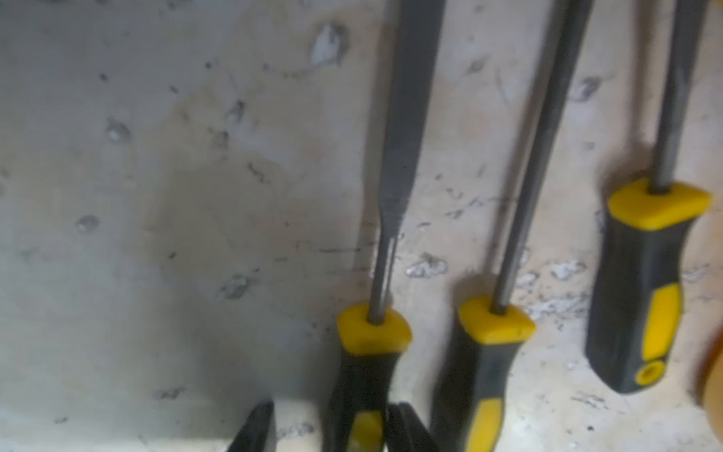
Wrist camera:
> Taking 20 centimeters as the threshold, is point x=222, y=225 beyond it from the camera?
no
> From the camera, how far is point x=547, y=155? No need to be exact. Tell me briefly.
Somewhere near 8 centimeters.
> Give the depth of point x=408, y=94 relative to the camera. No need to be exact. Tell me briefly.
Looks like 6 centimeters.
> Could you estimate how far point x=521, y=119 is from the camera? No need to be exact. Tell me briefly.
Roughly 7 centimeters.
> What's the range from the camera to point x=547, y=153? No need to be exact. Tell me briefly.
Somewhere near 7 centimeters.
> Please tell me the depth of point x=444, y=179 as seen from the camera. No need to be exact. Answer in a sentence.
Its depth is about 7 centimeters.
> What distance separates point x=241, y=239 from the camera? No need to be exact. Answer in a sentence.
That's 7 centimeters.
